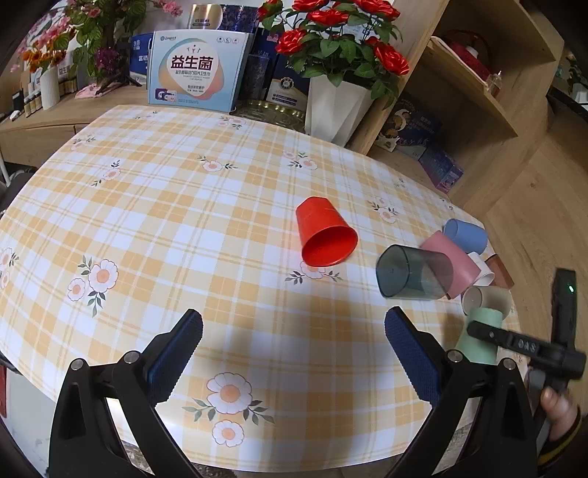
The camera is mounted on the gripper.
Q1. What's the camera's distance to the spot at pixel <480, 218>? Tell me briefly.
A1. About 61.7 cm from the camera.

Q2. what is distance of the box located at <199, 70> to the camera
Tell me briefly.
A2. Looks like 42.2 cm.

Q3. Find the distance between the checked tablecloth located at <184, 221> and the camera. Tell me briefly.
A3. The depth is 25.0 cm.

